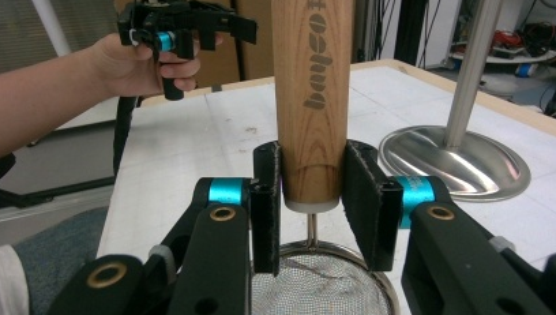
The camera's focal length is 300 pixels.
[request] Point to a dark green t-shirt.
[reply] no dark green t-shirt visible
